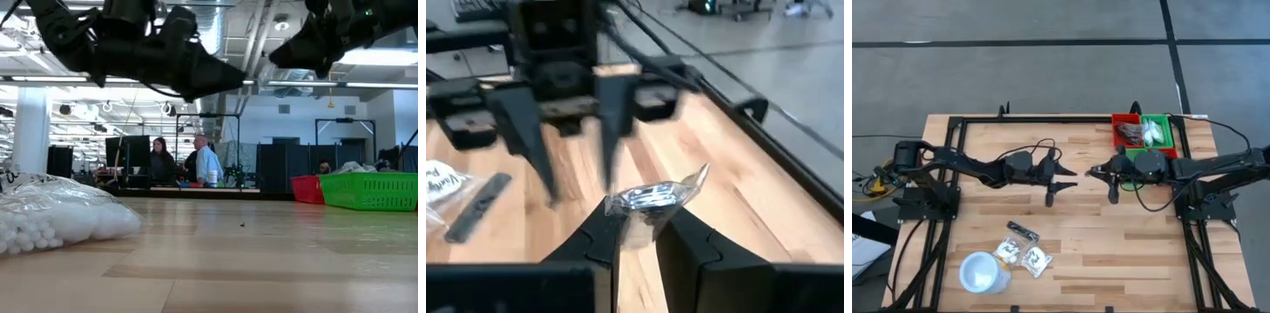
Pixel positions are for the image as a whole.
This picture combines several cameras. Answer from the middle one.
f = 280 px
Question: Need depth of the small crinkled silvery sachet at pixel (x=653, y=199) from the camera. In cm, please.
Answer: 7.5

Question: Need depth of the spot at pixel (x=624, y=187) from the camera. In cm, please.
Answer: 42.2

Question: Need depth of the spot at pixel (x=544, y=110) from the camera. In cm, please.
Answer: 19.9

